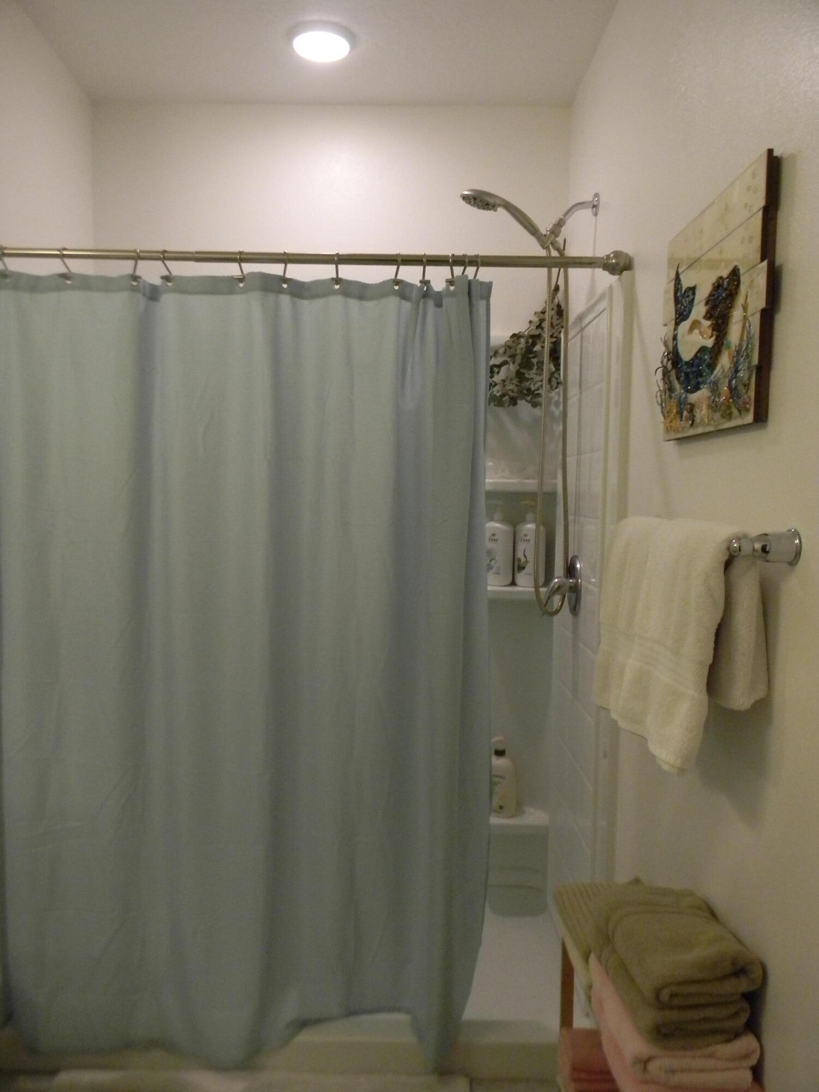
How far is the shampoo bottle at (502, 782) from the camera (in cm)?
287.1
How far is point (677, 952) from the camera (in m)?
1.270
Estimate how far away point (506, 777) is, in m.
2.838
